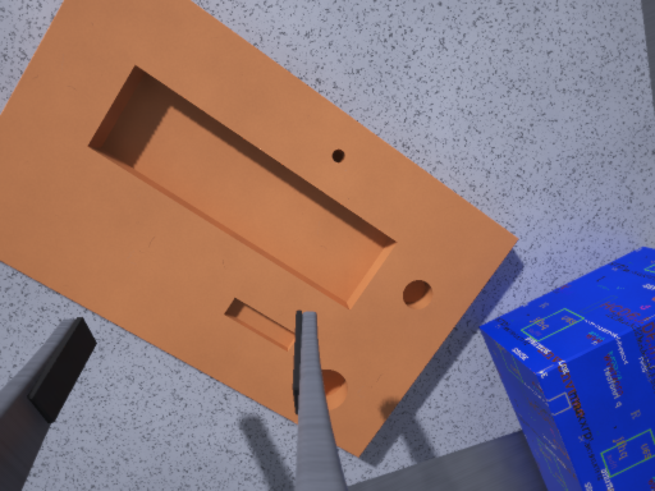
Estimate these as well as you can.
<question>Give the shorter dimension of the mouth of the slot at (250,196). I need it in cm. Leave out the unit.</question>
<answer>3.6</answer>
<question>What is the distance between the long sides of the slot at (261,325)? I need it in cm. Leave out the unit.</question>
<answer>0.9</answer>
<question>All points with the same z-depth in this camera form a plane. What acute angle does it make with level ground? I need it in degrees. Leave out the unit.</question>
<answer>12</answer>
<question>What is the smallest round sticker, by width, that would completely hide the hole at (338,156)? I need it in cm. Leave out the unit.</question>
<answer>0.5</answer>
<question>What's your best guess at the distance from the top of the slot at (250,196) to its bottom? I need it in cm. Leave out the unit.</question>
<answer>1.1</answer>
